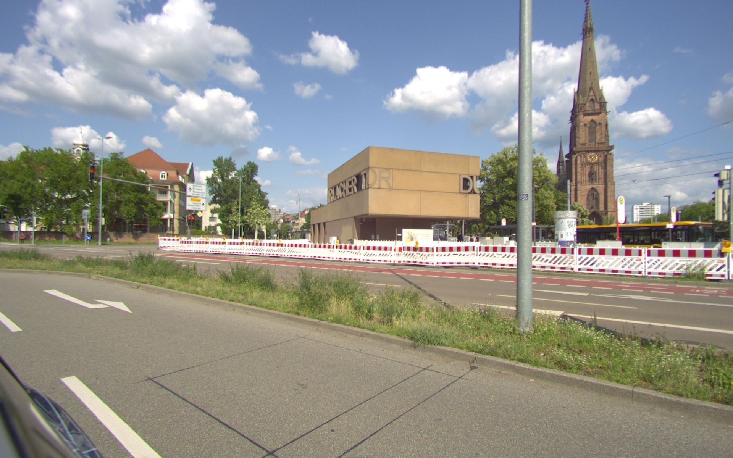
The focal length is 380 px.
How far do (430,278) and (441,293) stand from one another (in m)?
3.67

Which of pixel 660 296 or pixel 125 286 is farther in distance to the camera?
pixel 125 286

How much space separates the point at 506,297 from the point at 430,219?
2102cm

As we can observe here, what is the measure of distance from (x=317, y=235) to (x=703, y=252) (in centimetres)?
3510

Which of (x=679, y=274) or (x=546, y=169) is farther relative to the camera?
(x=546, y=169)

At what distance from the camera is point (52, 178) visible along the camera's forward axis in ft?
244

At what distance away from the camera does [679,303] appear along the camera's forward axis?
8508 millimetres

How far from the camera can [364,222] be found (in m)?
29.1

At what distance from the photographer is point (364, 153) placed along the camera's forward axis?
89.0ft

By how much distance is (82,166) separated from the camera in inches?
3117

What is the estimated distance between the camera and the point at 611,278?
13.5 meters

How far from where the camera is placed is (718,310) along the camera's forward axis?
25.1 feet

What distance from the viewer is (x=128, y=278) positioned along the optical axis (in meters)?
11.8

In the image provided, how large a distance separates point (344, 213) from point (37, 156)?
79897 mm

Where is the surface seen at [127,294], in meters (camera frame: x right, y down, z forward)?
(-5.84, 1.62, 9.54)

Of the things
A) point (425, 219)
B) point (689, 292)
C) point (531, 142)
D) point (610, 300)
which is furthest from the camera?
point (425, 219)

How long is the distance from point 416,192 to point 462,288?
17019 mm

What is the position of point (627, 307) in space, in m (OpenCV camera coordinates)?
(5.75, 1.67, 8.22)

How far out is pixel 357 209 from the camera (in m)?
29.0

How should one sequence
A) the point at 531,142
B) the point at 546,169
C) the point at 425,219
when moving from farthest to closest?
the point at 546,169 > the point at 425,219 > the point at 531,142

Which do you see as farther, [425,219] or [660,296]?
[425,219]

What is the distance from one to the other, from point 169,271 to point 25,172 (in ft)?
281

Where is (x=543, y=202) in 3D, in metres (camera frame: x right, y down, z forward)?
(34.98, -4.71, 73.08)
